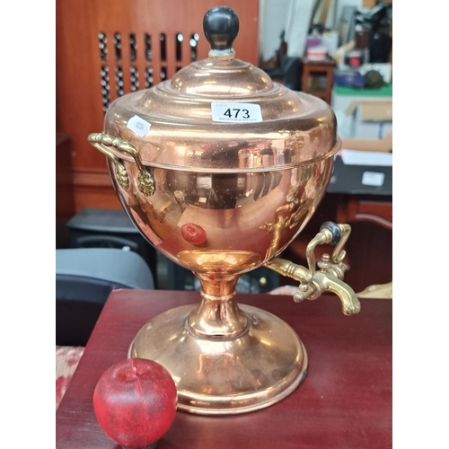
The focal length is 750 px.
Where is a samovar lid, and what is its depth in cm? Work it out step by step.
Pixel: (223, 114)
Edges: (110, 107), (336, 123)
Span in the image = √((336 − 110)² + (123 − 107)²) = 227 px
True span ≈ 22.5 cm
Depth = focal length × true span ÷ span in the image = 750 × 22.5 ÷ 227 = 74.3 cm
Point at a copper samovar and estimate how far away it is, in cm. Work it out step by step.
Pixel: (225, 215)
Edges: (211, 11), (243, 409)
Span in the image = √((243 − 211)² + (409 − 11)²) = 399 px
True span ≈ 41.1 cm
Depth = focal length × true span ÷ span in the image = 750 × 41.1 ÷ 399 = 77.3 cm
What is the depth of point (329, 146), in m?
0.77
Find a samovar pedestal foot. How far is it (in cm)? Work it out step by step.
Pixel: (225, 361)
Edges: (130, 348), (304, 372)
Span in the image = √((304 − 130)² + (372 − 348)²) = 176 px
True span ≈ 20.2 cm
Depth = focal length × true span ÷ span in the image = 750 × 20.2 ÷ 176 = 86.1 cm
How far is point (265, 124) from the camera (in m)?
0.72
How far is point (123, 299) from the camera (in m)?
1.03
